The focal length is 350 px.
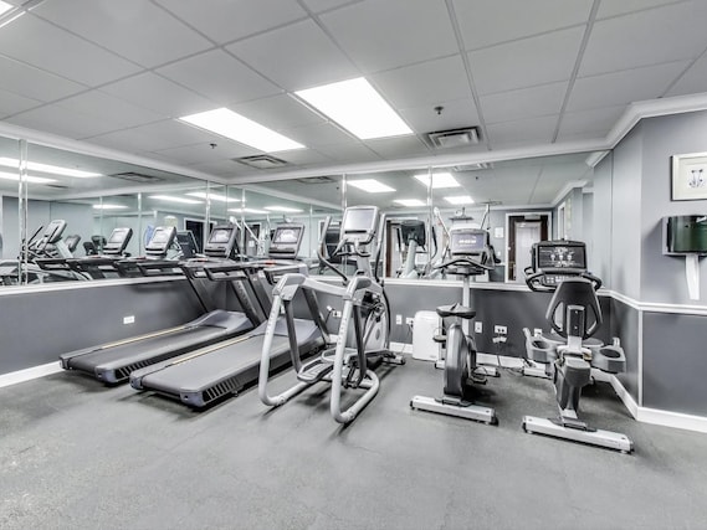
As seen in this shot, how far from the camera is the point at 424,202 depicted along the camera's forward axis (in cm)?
923

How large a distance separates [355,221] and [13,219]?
4.47 meters

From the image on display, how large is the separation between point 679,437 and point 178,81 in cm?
478

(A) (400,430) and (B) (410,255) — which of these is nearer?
(A) (400,430)

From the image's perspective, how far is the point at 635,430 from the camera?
2.95 meters

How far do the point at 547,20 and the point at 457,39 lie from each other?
48 centimetres

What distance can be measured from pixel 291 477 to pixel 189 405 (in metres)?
1.36

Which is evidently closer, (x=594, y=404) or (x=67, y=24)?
(x=67, y=24)

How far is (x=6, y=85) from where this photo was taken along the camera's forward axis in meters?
2.72

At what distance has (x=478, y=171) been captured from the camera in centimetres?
565

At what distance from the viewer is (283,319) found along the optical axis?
16.4 ft

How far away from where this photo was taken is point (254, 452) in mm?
2398

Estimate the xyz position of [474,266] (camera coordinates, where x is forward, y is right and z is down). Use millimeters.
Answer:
(3565, 1179, 13)

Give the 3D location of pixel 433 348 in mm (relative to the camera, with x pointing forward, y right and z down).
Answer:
(4524, 988, 1049)

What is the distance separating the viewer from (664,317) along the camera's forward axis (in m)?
3.08

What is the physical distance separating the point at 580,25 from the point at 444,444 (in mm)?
2786

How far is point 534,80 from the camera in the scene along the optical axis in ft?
9.05

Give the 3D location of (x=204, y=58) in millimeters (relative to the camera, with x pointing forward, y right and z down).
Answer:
(2431, -1048, -1442)

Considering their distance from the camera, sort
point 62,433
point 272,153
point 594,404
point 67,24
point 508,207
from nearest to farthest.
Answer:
point 67,24
point 62,433
point 594,404
point 272,153
point 508,207

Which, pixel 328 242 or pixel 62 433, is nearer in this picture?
pixel 62 433

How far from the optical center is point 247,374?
11.4 feet

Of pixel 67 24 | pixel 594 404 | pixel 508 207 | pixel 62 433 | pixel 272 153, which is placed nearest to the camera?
pixel 67 24

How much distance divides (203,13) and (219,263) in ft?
9.81
